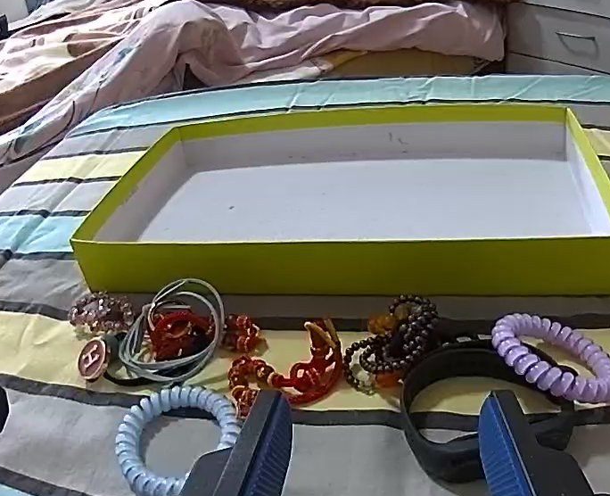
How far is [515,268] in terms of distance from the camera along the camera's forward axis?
228 millimetres

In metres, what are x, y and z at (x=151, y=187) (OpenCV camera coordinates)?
(-0.106, -0.041, 0.364)

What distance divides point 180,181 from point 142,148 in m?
0.099

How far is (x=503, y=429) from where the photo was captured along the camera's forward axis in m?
0.096

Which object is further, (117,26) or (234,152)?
(117,26)

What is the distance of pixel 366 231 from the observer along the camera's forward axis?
0.975 feet

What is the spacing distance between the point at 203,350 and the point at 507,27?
4.230 feet

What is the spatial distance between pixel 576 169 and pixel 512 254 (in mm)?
124

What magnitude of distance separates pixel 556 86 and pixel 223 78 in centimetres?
64.3

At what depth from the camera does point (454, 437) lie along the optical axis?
0.185 meters

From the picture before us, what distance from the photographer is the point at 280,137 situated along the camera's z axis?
383 millimetres

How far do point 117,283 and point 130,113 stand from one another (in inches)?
12.17

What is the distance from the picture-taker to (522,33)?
47.73 inches

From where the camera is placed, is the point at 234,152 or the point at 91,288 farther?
the point at 234,152

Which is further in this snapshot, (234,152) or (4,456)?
(234,152)

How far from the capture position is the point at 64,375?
247 mm

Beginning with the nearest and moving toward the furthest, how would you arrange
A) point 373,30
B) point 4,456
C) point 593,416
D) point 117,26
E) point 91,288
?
point 593,416 → point 4,456 → point 91,288 → point 373,30 → point 117,26

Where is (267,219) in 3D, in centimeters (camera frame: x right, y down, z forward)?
(-2.2, -1.7, 32.4)

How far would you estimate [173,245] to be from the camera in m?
0.259

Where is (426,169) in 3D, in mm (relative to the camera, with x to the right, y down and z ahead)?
(77, -50, 342)

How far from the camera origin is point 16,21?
2445 millimetres

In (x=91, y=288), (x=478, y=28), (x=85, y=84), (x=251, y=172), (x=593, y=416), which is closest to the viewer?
(x=593, y=416)

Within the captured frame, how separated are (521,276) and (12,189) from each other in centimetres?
42.9
